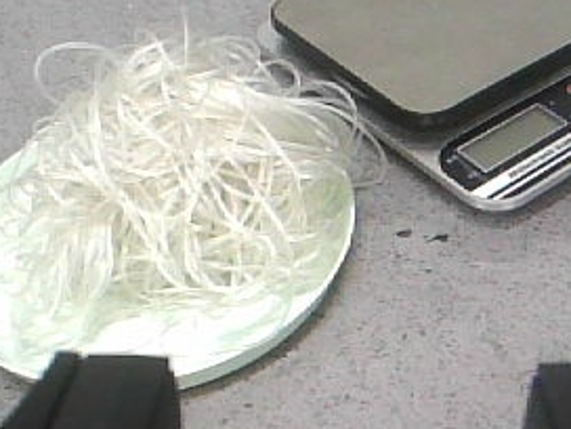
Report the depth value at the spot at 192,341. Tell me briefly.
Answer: About 43 cm.
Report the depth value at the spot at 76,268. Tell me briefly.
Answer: About 43 cm.
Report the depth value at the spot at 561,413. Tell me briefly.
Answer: About 10 cm.
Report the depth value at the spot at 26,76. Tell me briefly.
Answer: About 61 cm.
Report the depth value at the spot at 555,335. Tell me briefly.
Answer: About 42 cm.
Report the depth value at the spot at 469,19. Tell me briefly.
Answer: About 53 cm.
